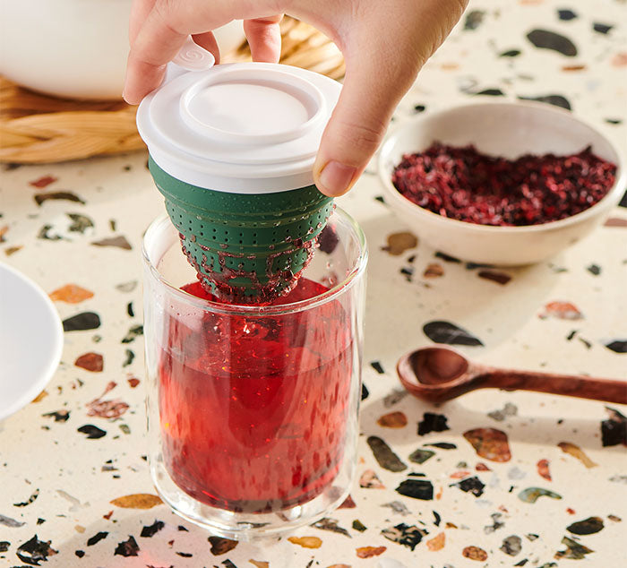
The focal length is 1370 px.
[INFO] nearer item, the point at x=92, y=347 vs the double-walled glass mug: the double-walled glass mug
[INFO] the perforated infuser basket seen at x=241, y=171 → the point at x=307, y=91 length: 0.06 meters
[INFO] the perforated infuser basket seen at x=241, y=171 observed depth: 0.48 meters
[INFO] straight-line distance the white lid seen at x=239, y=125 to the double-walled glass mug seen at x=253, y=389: 0.11 meters
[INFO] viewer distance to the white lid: 0.50 meters
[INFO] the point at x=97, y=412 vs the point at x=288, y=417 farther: the point at x=97, y=412
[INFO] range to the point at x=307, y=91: 0.52 meters
